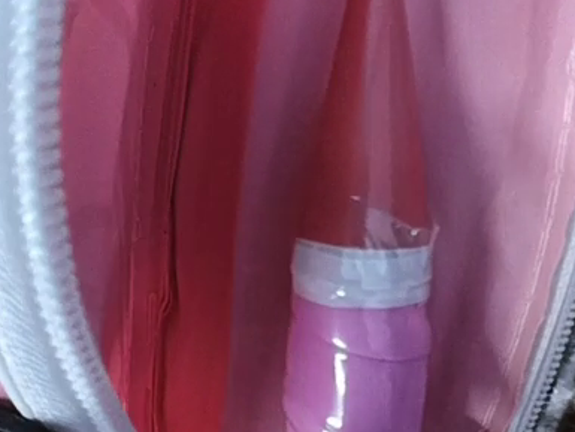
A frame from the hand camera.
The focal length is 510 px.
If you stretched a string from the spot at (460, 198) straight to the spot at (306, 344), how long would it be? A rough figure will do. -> 4 cm
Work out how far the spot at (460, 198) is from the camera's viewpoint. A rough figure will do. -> 9 cm
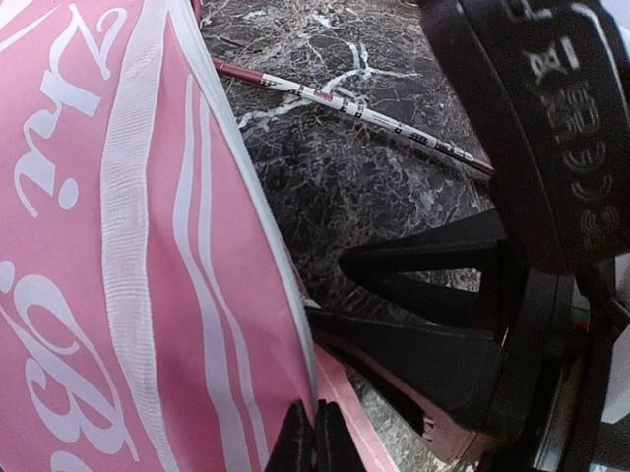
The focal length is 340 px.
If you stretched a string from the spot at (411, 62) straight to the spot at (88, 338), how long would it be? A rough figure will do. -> 25 cm
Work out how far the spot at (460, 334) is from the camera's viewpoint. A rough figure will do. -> 8 cm
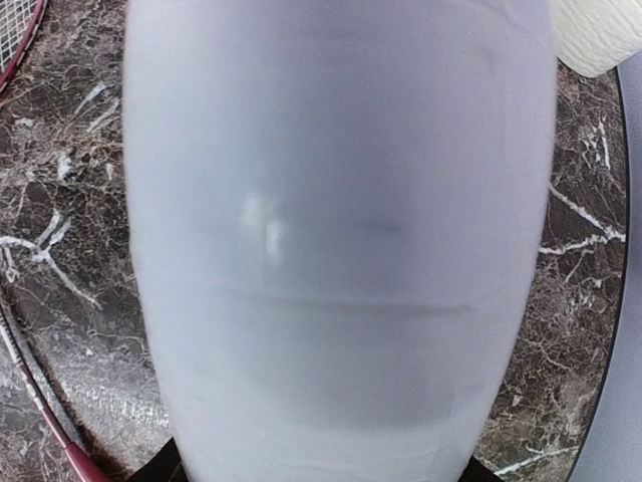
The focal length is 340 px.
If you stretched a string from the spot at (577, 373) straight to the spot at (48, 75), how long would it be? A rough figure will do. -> 40 cm
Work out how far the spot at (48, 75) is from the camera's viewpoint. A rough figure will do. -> 15 cm
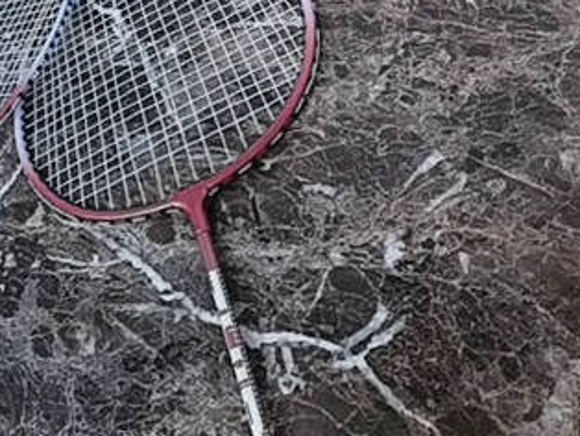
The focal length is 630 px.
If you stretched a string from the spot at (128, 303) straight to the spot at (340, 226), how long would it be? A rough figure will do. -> 11 cm
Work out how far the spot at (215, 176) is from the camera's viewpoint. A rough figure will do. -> 31 cm
